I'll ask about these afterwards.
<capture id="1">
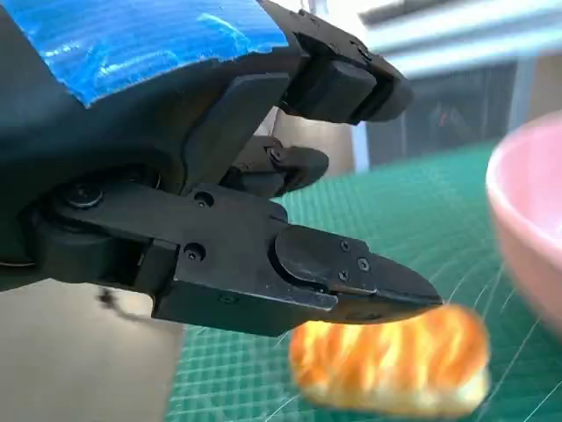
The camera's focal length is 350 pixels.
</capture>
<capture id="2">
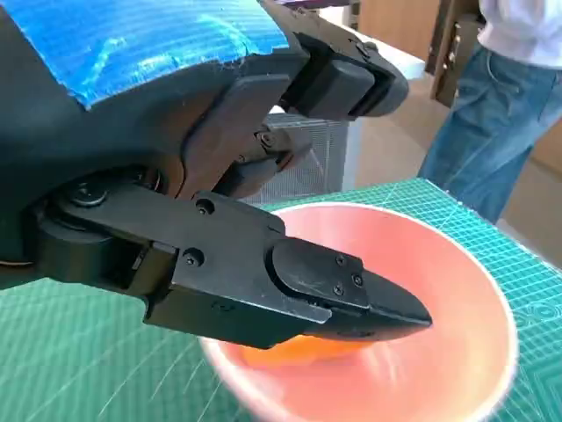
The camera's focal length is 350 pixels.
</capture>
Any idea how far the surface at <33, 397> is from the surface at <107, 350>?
2.2 inches
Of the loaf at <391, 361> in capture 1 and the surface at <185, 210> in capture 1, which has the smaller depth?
The surface at <185, 210> in capture 1
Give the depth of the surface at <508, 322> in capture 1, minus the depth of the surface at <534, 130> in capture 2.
-23.9 inches
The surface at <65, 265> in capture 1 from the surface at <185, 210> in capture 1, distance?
1.0 inches
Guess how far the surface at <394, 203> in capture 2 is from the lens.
19.0 inches
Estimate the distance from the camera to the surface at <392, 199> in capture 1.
14.1 inches
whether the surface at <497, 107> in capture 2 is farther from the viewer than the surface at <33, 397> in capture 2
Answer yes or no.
Yes
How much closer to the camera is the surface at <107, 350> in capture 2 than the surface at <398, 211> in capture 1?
1.9 inches
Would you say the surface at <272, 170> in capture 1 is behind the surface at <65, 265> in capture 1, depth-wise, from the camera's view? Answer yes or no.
Yes
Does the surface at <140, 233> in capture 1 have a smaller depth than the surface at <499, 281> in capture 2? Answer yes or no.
Yes
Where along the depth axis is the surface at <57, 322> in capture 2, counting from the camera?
12.4 inches
